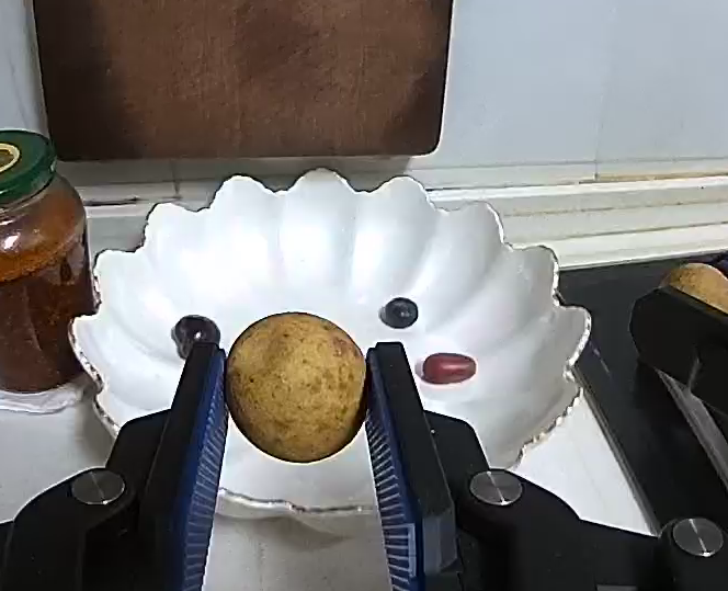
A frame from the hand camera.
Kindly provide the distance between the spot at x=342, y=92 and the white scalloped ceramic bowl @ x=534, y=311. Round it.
0.18 m.
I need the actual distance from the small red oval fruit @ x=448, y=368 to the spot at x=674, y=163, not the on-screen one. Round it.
0.31 m.
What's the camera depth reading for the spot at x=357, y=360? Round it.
0.12 m.
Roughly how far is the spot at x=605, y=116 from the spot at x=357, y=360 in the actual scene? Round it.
0.46 m.
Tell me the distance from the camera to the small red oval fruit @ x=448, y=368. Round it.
0.40 m.
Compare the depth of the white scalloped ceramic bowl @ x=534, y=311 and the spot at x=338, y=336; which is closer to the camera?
The spot at x=338, y=336.
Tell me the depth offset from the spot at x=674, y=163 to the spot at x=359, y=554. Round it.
-0.22 m.
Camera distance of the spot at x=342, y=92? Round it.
0.42 m.
